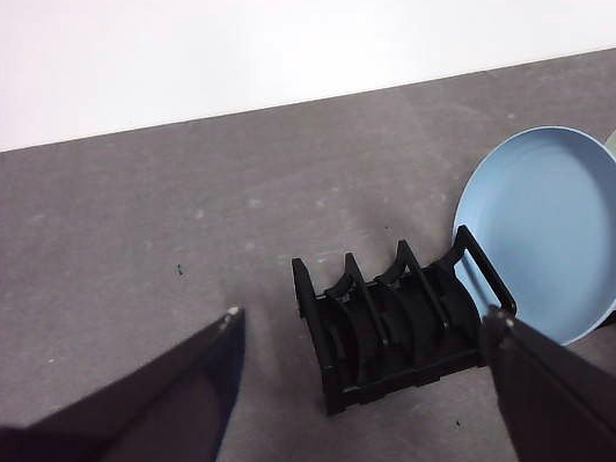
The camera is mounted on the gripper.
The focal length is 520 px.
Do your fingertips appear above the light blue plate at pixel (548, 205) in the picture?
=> no
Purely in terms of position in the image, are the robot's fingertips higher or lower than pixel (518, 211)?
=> lower
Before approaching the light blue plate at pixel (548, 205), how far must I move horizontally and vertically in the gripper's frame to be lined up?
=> right by 17.3 cm, down by 9.2 cm
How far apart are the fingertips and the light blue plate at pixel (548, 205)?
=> 40.8 cm
